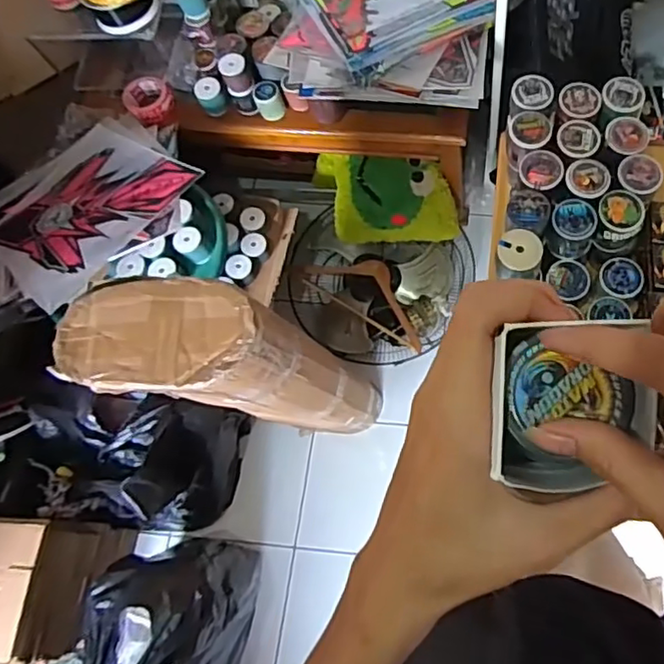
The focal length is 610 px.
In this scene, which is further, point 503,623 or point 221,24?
point 221,24

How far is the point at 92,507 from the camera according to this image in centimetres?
157.0

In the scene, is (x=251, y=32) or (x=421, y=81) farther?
(x=251, y=32)

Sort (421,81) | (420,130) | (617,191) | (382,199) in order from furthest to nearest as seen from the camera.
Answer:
1. (382,199)
2. (420,130)
3. (421,81)
4. (617,191)

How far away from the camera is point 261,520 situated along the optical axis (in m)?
1.666

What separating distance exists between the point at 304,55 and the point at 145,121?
0.411 metres

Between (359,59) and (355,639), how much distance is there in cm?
108.2

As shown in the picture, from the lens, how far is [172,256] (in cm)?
131.8

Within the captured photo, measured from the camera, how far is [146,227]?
1195 mm

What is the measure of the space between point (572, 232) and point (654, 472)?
1.752 ft

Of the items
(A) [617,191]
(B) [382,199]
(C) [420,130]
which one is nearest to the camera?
(A) [617,191]

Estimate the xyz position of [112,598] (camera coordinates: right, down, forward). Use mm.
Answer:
(-353, 448, 1195)

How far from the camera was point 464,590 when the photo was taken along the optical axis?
263 millimetres

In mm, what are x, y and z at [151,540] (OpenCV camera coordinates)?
(-402, 488, 1634)

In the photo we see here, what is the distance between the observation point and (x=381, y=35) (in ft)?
3.697

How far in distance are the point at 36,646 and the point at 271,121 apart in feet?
3.763

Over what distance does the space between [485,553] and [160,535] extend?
1522mm

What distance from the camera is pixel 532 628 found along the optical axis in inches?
19.86

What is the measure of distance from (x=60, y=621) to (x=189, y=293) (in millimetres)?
895

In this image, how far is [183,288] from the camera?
0.854 meters

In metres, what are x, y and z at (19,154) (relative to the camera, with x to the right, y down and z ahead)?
(-0.669, -0.407, 1.484)

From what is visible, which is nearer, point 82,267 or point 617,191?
point 617,191

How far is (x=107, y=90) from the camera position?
5.167 feet
